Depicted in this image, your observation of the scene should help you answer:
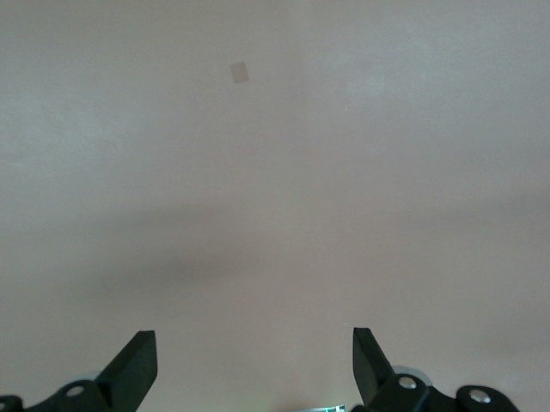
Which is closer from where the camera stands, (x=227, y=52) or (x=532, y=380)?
(x=227, y=52)

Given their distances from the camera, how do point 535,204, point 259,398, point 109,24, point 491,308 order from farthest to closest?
1. point 259,398
2. point 491,308
3. point 535,204
4. point 109,24

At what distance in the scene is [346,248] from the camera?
583 millimetres

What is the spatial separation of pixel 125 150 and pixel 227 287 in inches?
11.38

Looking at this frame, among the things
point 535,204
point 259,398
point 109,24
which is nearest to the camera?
point 109,24

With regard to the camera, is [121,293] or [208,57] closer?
[208,57]

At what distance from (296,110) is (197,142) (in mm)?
169

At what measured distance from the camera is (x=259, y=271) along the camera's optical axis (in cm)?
59.1

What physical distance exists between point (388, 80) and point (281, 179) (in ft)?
0.757

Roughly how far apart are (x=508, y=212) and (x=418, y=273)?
0.184 meters

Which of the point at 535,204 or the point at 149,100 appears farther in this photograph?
the point at 535,204

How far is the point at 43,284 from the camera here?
59.3 cm

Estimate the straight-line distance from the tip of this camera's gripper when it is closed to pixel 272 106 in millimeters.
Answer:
429

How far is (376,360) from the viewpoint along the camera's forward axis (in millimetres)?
119

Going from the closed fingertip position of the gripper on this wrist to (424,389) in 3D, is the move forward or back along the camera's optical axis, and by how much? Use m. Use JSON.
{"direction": "back", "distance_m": 0.063}

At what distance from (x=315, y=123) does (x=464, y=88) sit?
24.1cm

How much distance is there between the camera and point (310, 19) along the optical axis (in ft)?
1.638

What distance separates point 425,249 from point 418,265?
0.032 m

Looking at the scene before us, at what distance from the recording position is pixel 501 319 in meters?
0.617

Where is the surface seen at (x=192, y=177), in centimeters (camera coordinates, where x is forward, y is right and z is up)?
(55.3, -14.2, 5.4)

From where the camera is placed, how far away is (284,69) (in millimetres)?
516

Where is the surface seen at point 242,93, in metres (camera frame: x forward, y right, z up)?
(0.523, -0.055, 0.184)

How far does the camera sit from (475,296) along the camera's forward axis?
0.606 m

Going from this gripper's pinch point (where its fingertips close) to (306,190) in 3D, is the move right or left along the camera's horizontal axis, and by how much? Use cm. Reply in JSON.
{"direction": "right", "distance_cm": 5.8}

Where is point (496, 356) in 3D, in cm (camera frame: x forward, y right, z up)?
(63.5, 42.1, -28.3)

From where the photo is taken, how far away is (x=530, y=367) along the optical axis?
641mm

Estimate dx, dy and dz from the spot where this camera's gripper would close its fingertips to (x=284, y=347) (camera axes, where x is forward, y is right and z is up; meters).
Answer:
(0.462, 0.024, -0.197)
